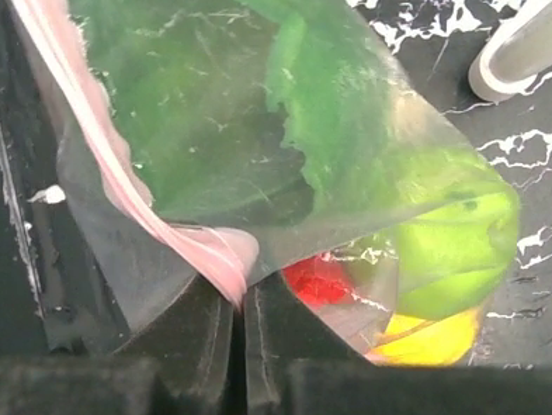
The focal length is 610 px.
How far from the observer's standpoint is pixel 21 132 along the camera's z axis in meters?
0.443

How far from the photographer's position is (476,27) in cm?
41.1

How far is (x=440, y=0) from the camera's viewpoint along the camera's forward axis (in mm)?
413

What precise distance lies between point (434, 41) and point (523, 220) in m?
0.133

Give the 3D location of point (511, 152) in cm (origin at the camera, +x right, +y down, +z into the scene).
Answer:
(15.6, -3.7, 40.9)

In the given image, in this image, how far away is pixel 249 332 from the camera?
3.64 inches

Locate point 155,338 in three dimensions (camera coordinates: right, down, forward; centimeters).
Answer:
(-1.8, 1.9, 8.9)

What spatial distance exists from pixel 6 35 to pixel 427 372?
482mm

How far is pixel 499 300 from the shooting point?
41.0 cm

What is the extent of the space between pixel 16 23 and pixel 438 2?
0.308 m

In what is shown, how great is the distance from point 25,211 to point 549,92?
0.376 m

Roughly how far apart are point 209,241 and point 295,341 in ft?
0.081

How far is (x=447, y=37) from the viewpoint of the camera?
413mm

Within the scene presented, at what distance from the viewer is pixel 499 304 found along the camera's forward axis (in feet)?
1.345

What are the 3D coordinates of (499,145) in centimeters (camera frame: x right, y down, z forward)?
(14.8, -4.2, 41.0)

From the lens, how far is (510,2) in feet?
1.340

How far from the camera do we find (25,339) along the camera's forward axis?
1.447ft
